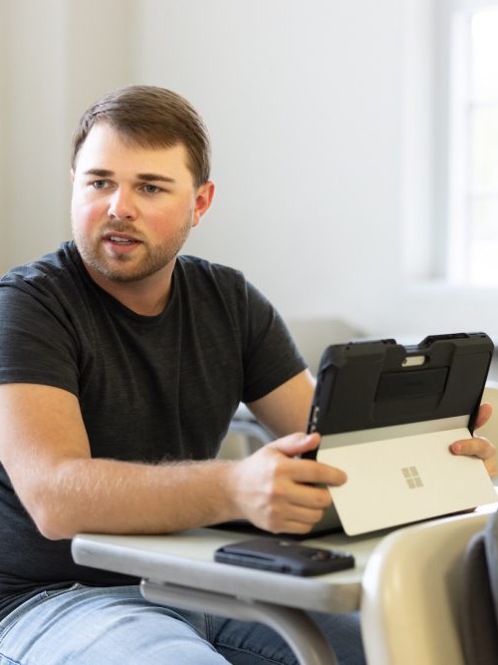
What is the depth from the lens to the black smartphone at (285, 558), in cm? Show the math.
Edges: (221, 546), (352, 568)
True size parallel to the image plane ≈ 13.3 cm
Apparent size = √((352 − 221)² + (568 − 546)²) = 133 px
Focal length ≈ 1130 px
Distance from the camera = focal length × true size / apparent size = 1130 × 13.3 / 133 = 113.0 cm
